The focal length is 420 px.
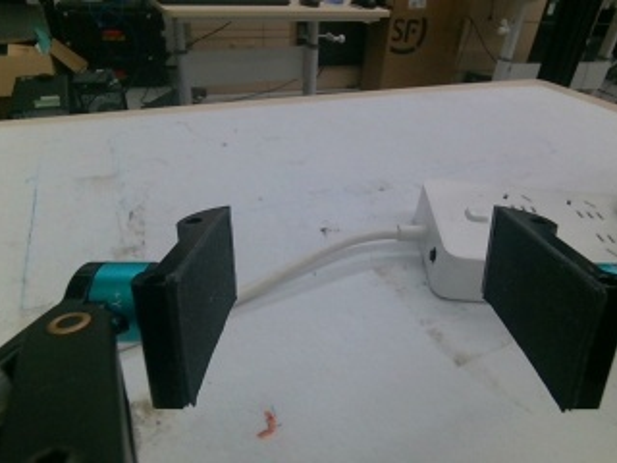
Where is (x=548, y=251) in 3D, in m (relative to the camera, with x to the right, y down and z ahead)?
(0.049, 0.004, 0.084)

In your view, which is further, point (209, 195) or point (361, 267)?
point (209, 195)

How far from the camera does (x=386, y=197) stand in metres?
0.317

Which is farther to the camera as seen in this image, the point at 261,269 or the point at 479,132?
the point at 479,132

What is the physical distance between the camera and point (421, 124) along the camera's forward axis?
1.500ft

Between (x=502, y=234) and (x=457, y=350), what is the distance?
0.357 ft

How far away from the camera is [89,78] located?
1.582 metres

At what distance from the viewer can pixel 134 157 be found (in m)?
0.352

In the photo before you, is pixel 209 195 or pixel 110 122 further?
pixel 110 122

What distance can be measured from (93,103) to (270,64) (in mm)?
783

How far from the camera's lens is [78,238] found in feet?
0.847

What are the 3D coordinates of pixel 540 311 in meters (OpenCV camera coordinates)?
(0.049, 0.017, 0.086)

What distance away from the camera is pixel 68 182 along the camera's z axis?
1.025 feet

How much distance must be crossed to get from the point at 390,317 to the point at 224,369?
87 millimetres

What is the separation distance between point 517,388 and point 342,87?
2.794 m

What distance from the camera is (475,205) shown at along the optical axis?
10.00 inches

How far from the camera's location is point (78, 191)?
0.303 m
